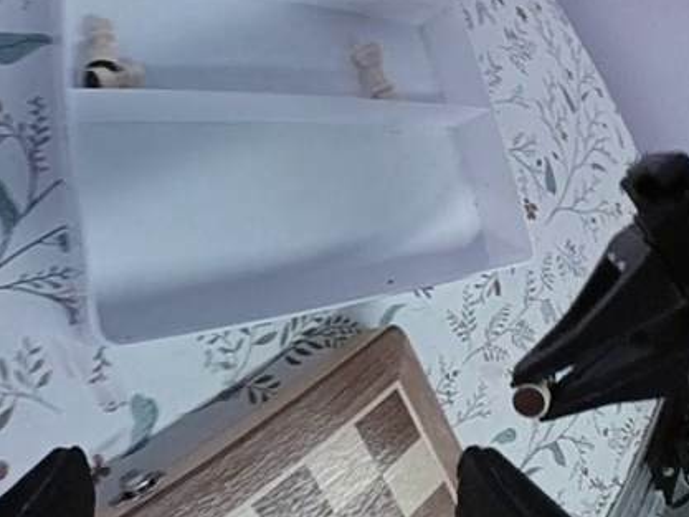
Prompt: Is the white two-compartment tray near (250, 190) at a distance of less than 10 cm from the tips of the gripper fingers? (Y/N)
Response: N.

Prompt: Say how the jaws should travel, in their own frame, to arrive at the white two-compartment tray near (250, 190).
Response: 1.2 cm to the left, then 3.0 cm down, then 18.8 cm forward.

